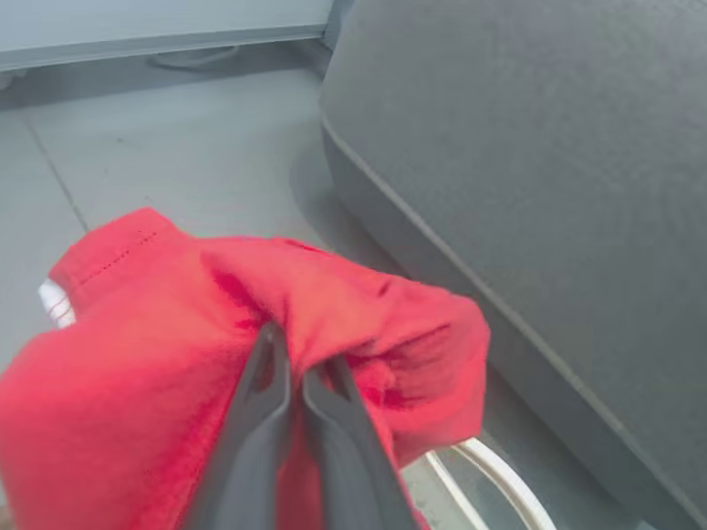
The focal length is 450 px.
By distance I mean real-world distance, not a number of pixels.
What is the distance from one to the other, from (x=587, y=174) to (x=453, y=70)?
11.8 centimetres

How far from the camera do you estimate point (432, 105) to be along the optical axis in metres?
0.351

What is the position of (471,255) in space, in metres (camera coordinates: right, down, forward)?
(0.092, -0.007, 0.365)

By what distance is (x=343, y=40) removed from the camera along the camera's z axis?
1.315ft

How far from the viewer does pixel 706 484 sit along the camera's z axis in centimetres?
29.5

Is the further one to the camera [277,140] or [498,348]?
[277,140]

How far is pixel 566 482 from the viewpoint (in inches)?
17.17

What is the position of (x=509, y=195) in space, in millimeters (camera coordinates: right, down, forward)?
(109, -48, 330)

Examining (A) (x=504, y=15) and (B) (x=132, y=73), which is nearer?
(A) (x=504, y=15)

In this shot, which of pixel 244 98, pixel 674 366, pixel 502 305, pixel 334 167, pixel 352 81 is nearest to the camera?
pixel 674 366

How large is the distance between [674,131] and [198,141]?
1.692ft

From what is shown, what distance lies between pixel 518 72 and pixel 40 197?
0.466m

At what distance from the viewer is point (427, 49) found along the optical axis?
34.5 centimetres

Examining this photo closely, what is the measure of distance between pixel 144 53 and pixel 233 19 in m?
0.131

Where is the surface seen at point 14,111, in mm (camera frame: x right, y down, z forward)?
(-415, -191, 511)

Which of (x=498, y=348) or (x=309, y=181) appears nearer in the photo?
(x=498, y=348)

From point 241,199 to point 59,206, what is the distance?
0.672 ft

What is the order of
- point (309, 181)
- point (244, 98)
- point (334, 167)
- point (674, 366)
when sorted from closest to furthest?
point (674, 366) < point (334, 167) < point (309, 181) < point (244, 98)

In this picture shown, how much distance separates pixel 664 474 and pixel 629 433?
3.4cm

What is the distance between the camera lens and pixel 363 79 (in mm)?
391

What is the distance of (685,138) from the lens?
0.266 m

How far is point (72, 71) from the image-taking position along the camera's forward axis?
587mm

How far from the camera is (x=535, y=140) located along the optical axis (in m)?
0.310
